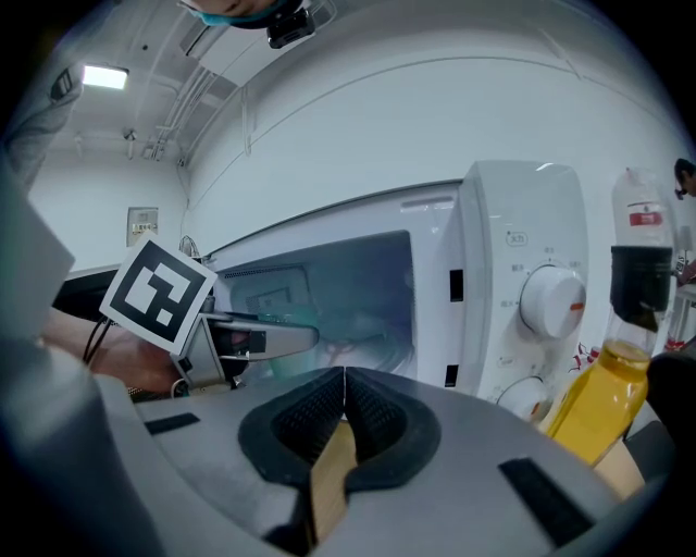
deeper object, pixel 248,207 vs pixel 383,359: pixel 248,207
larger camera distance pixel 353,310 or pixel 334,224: pixel 353,310
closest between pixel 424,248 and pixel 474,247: pixel 474,247
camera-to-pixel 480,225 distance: 8 centimetres
